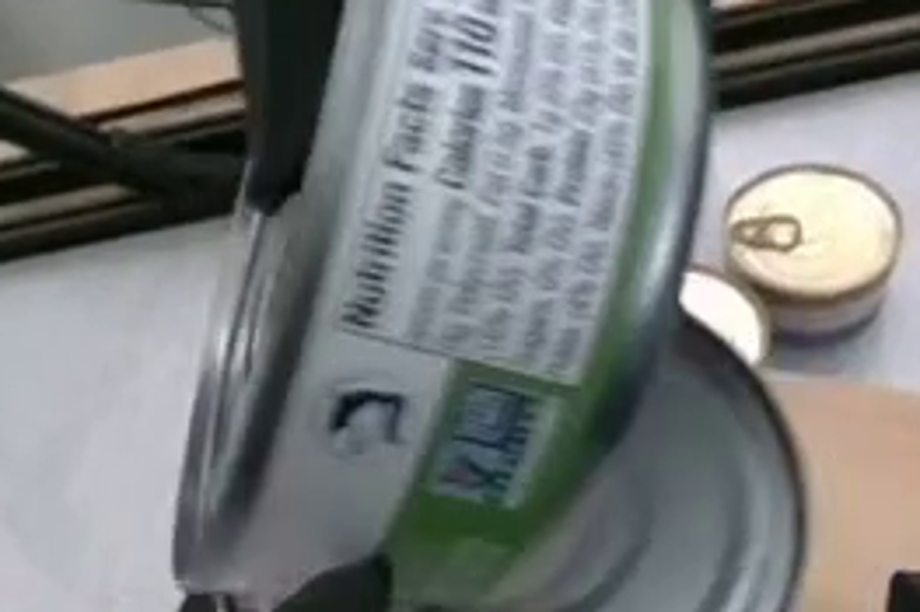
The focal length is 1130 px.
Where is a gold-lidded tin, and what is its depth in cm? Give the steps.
Pixel: (816, 225)
Opposite edges: (725, 251), (897, 251)
Size in the image = 897 − 725 = 172 px
Real size ≈ 7.9 cm
Distance from the camera = focal length × real size / size in the image = 1130 × 7.9 / 172 = 51.9 cm
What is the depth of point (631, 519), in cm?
16.5
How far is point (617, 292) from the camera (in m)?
0.106
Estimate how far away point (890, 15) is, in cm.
68.2
